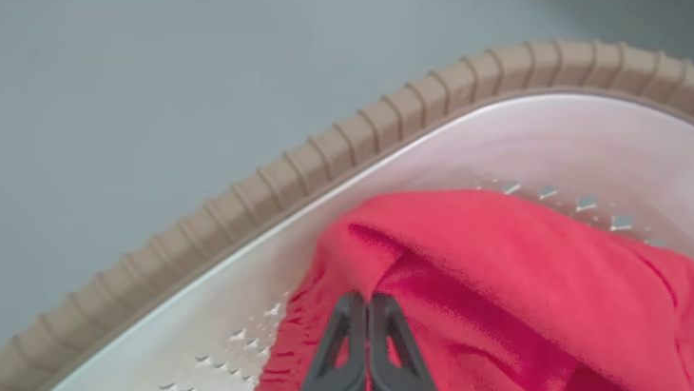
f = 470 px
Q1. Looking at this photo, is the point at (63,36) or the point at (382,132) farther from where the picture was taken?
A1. The point at (63,36)

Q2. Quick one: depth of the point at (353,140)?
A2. Around 12.7 cm

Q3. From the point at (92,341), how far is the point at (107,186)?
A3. Around 21.1 cm

